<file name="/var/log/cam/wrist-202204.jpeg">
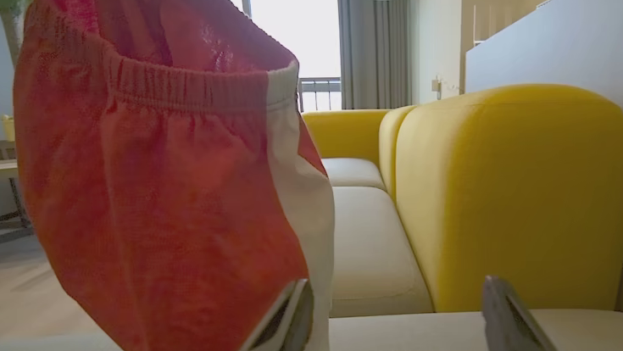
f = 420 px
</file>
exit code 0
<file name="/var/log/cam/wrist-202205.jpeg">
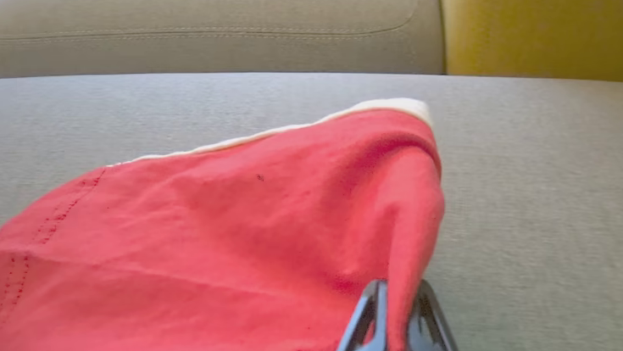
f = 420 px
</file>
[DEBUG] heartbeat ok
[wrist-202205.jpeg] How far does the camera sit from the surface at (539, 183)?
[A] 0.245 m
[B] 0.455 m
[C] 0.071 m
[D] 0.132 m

[A]

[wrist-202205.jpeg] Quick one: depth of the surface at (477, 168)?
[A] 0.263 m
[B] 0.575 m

[A]

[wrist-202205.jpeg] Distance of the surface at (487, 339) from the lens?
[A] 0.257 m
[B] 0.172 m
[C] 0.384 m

[B]

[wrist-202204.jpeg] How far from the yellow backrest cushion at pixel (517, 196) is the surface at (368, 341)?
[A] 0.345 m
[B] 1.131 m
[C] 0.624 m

[A]

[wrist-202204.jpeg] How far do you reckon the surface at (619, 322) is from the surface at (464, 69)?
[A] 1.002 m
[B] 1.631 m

[B]

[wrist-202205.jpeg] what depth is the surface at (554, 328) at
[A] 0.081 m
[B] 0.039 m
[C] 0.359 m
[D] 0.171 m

[D]

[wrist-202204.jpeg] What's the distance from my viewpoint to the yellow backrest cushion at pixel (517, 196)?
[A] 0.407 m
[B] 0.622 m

[B]

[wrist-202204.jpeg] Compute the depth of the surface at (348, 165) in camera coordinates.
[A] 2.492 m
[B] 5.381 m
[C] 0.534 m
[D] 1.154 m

[A]

